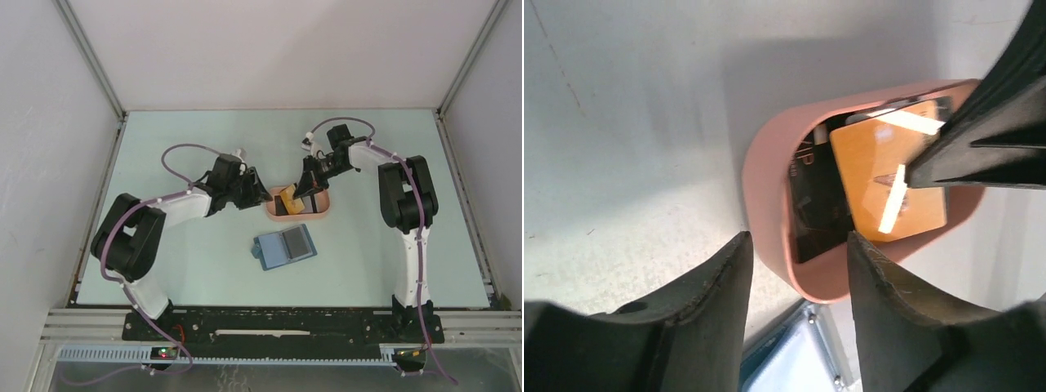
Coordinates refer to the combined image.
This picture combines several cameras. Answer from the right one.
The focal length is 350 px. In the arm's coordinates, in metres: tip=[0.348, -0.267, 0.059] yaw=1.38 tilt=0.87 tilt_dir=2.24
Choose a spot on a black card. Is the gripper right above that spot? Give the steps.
Black card: at (815, 213)
Going straight down, the gripper lands at: (780, 230)
Error right in the picture ≈ 0.045 m
Error up in the picture ≈ -0.008 m (measured parallel to the ground, though from here the point appears above the landing spot)
Picture right, in the arm's axes = (cos(yaw), sin(yaw)) = (cos(1.38), sin(1.38)) = (0.190, 0.982)
Picture up, in the arm's axes = (-sin(yaw), cos(yaw)) = (-0.982, 0.190)
Move = error right · picture right + error up · picture up = 0.045 · (0.190, 0.982) + (-0.008) · (-0.982, 0.190) = (0.016, 0.043) m
New position = tip + move = (0.348, -0.267) + (0.016, 0.043) = (0.364, -0.224) m
Distance to move = √(0.016² + 0.043²) = 0.046 m
Lined up (within 0.02 m)? 0.046 ≥ 0.02, so no
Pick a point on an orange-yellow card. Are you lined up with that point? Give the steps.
Orange-yellow card: at (881, 181)
Going straight down, the gripper lands at: (780, 230)
Error right in the picture ≈ 0.065 m
Error up in the picture ≈ 0.015 m
Picture right, in the arm's axes = (cos(yaw), sin(yaw)) = (cos(1.38), sin(1.38)) = (0.190, 0.982)
Picture up, in the arm's axes = (-sin(yaw), cos(yaw)) = (-0.982, 0.190)
Move = error right · picture right + error up · picture up = 0.065 · (0.190, 0.982) + 0.015 · (-0.982, 0.190) = (-0.002, 0.067) m
New position = tip + move = (0.348, -0.267) + (-0.002, 0.067) = (0.346, -0.200) m
Distance to move = √((-0.002)² + 0.067²) = 0.067 m
Lined up (within 0.02 m)? 0.067 ≥ 0.02, so no
